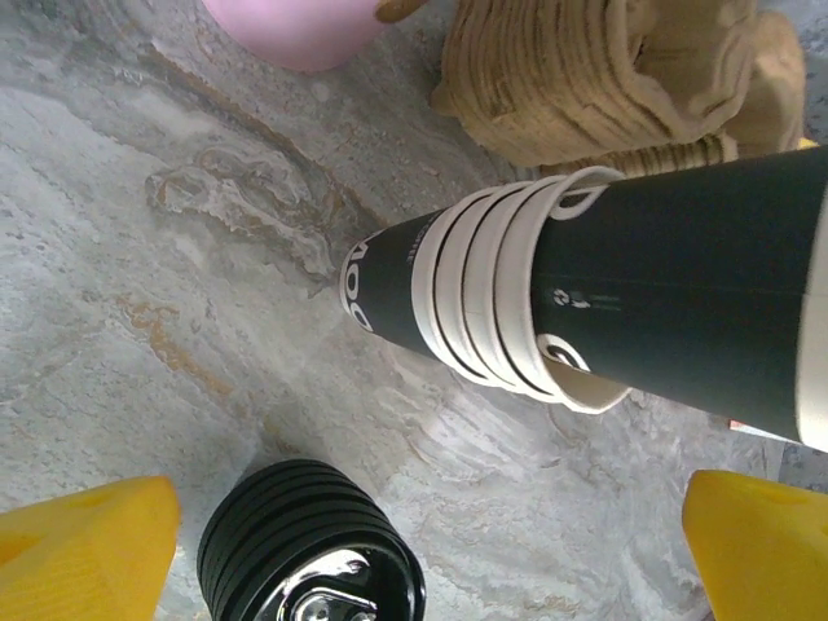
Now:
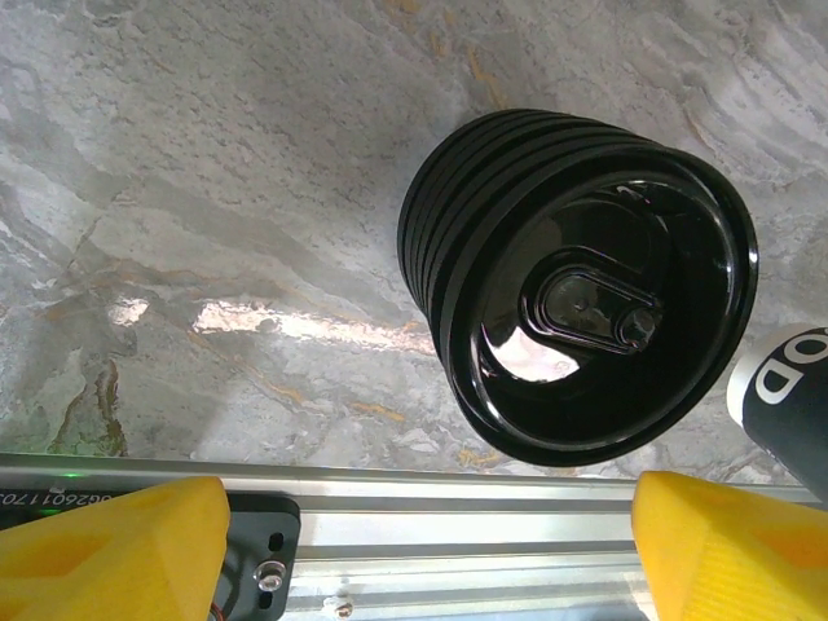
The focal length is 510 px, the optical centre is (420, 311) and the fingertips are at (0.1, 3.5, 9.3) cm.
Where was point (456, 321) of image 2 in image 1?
out of view
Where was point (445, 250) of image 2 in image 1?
[231, 589]
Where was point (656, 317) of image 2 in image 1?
[371, 616]
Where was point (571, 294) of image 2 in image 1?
[314, 609]
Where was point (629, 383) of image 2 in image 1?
out of view
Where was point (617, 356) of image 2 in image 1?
out of view
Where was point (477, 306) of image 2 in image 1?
out of view
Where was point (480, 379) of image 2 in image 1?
out of view
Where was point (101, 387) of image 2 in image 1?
out of view
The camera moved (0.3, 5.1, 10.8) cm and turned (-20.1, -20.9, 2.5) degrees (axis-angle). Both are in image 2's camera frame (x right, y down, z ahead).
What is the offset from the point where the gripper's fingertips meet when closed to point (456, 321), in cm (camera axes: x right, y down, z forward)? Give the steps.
Match in image 1: out of view, so can't triangulate
Depth ≈ 12.4 cm
Right of the camera = (x - centre x) × depth / focal length = (456 - 420) × 12.4 / 510 = 0.9 cm
Down from the camera = (y - centre y) × depth / focal length = (321 - 311) × 12.4 / 510 = 0.2 cm
Offset = (right, down, depth) - fingertips = (0.9, 0.2, 12.4) - (0.1, 3.5, 9.3) = (0.8, -3.3, 3.1) cm
If I closed now, would that point be between the fingertips? no
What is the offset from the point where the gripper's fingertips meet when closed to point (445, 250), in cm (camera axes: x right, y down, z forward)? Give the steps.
Match in image 1: (231, 589)
Lens distortion: small
With the camera's turn undone = (231, 589) rotated by (20.1, 20.9, -2.5) degrees = (443, 380)
Disparity in y = 380 - 250 = 130 px
Pixels from centre = 380 - 311 = 69 px
Depth = (focal length × move down - pixels from centre × move ahead) / disparity = (510 × 5.1 - 69 × 10.8) / 130 = (2601 - 745.2) / 130 = 1855.8 / 130 = 14.3 cm
Right of the camera = (x - centre x) × depth / focal length = (445 - 420) × 14.3 / 510 = 0.7 cm
Down from the camera = (y - centre y) × depth / focal length = (250 - 311) × 14.3 / 510 = -1.7 cm
Offset = (right, down, depth) - fingertips = (0.7, -1.7, 14.3) - (0.1, 3.5, 9.3) = (0.6, -5.2, 5.0) cm
If I closed now, would that point be between the fingertips? no
